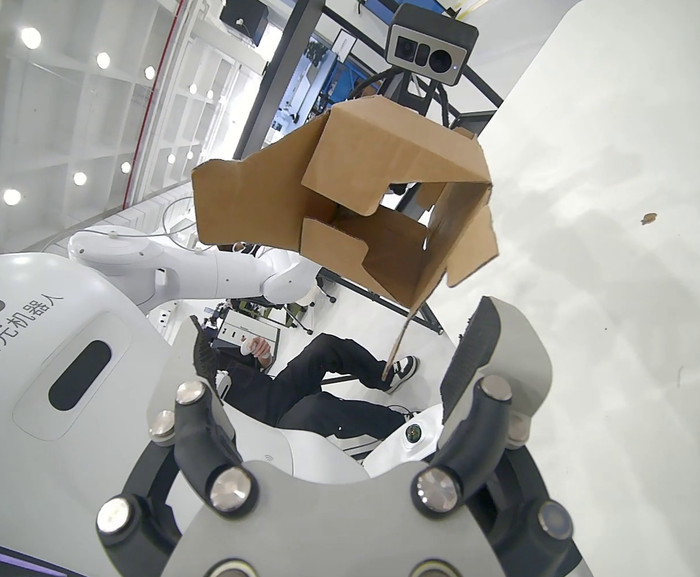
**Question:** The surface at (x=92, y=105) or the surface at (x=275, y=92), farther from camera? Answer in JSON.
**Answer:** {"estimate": "surface at (x=92, y=105)"}

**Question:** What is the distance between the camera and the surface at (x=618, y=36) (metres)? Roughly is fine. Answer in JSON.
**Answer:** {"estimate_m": 0.3}

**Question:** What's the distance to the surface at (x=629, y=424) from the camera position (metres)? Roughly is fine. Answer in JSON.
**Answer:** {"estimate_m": 0.2}

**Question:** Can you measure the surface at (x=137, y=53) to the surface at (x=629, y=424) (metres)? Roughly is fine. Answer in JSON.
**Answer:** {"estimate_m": 5.7}

